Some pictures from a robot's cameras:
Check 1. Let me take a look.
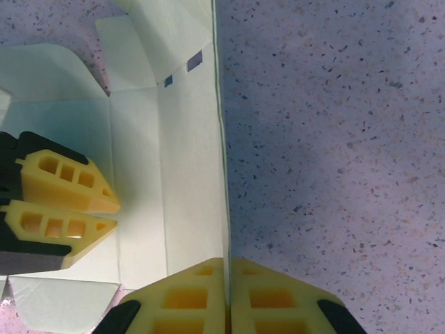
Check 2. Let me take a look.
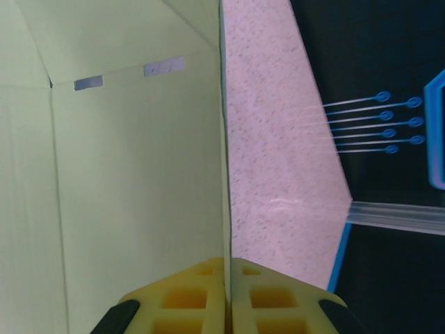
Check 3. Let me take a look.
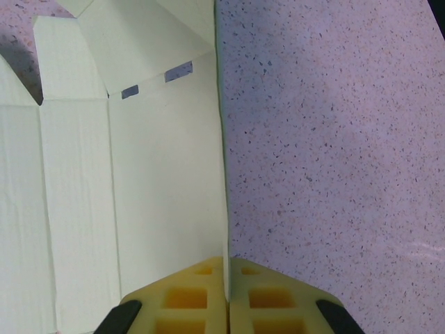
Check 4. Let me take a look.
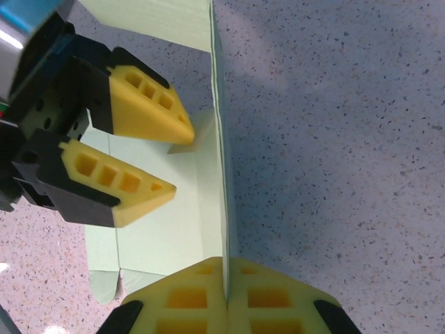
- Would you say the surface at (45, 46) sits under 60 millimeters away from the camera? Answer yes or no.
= no
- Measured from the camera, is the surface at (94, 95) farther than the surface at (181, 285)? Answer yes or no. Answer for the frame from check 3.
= yes
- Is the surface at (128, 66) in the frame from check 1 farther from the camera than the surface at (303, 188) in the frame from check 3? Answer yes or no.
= no
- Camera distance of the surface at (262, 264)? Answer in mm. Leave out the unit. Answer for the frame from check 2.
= 319
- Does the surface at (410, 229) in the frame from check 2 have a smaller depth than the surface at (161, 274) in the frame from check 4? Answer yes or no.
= no
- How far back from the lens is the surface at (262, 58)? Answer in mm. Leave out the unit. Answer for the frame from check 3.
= 234
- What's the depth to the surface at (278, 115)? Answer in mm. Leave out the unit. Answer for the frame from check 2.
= 342
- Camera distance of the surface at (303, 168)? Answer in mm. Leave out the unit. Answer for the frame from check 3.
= 248
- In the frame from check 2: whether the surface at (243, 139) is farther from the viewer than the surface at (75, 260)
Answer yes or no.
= yes
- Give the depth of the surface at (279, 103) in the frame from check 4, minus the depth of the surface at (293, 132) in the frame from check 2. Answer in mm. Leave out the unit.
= -127
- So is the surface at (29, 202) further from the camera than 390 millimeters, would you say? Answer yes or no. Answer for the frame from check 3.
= no
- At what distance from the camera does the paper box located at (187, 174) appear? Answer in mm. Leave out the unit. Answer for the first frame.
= 171
